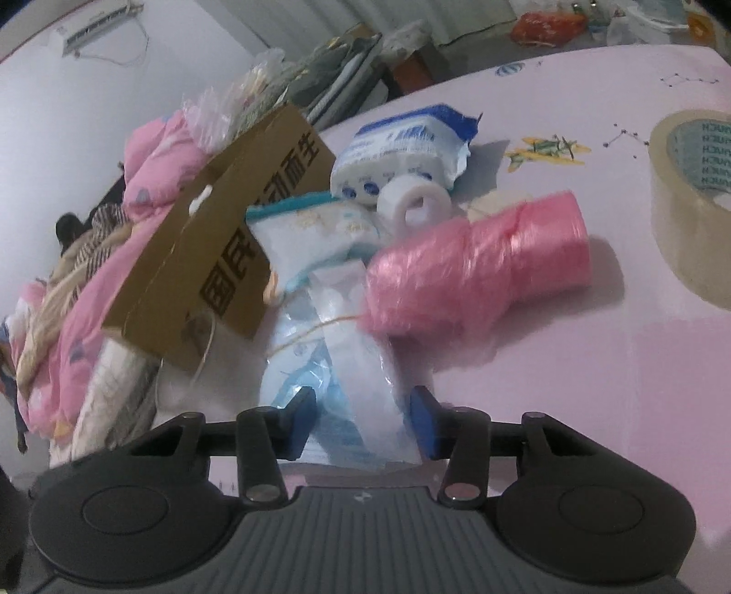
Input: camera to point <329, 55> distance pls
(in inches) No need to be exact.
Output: about 30in
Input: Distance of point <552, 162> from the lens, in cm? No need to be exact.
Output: about 20cm
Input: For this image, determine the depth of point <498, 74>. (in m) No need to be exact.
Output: about 0.31m
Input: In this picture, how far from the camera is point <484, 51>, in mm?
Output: about 1484mm
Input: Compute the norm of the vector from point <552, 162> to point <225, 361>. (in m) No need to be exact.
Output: about 0.25m
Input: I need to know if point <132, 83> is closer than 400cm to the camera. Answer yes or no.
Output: yes
